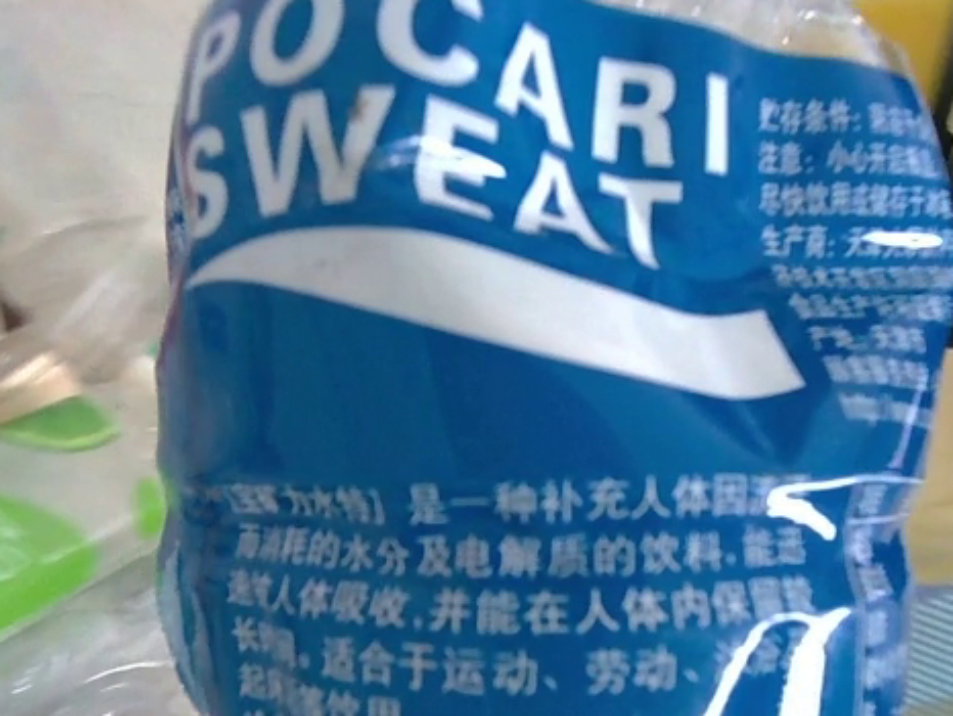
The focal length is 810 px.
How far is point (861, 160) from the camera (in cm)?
6.2
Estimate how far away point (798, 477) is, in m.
0.061
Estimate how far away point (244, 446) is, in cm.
6.3
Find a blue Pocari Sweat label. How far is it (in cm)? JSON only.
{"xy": [561, 322], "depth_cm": 5.7}
